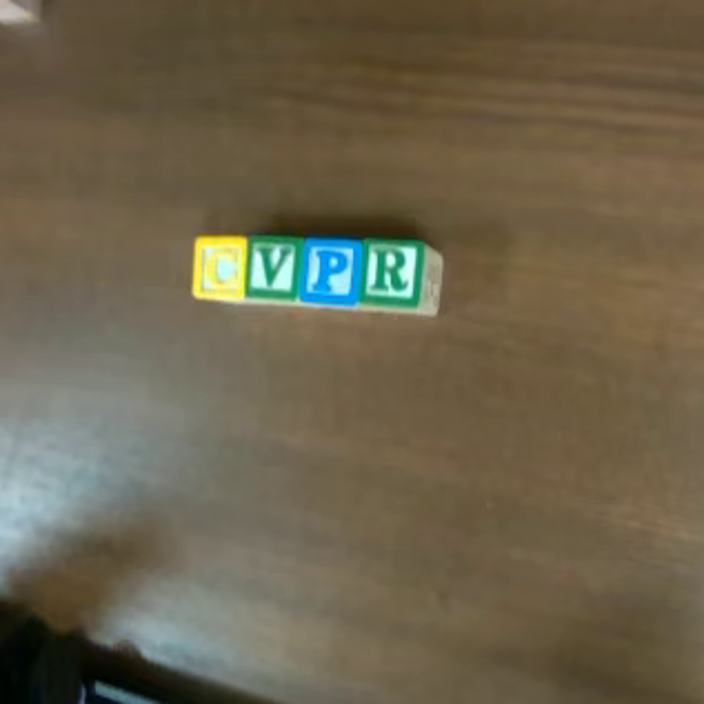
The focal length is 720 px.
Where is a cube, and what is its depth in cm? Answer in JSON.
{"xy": [220, 252], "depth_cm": 35.7}
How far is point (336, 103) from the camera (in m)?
0.367
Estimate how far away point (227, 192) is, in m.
0.389
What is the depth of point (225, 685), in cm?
39.8
